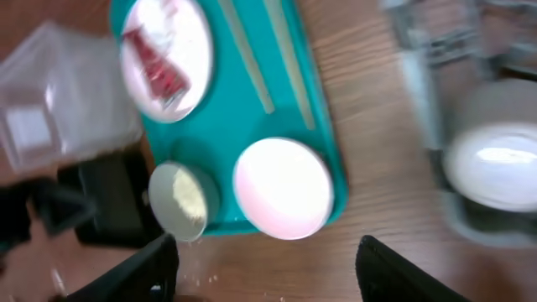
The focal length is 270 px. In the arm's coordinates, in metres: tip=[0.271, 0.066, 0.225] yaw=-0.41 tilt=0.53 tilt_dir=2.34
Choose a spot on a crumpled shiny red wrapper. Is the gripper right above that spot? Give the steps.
Crumpled shiny red wrapper: at (155, 75)
Where the gripper would land: (370, 138)
Gap right in the image ~ -0.310 m
Gap up in the image ~ 0.069 m
Image right, in the arm's axes = (cos(yaw), sin(yaw)) = (cos(-0.41), sin(-0.41)) = (0.917, -0.399)
Image up, in the arm's axes = (-sin(yaw), cos(yaw)) = (0.399, 0.917)
Move = gap right * image right + gap up * image up = -0.310 * (0.917, -0.399) + 0.069 * (0.399, 0.917) = (-0.257, 0.187) m
Target = tip + move = (0.271, 0.066) + (-0.257, 0.187) = (0.014, 0.253) m
Distance to move = sqrt((-0.257)**2 + 0.187**2) = 0.318 m
Lined up (within 0.02 m)? 0.318 >= 0.02, so no
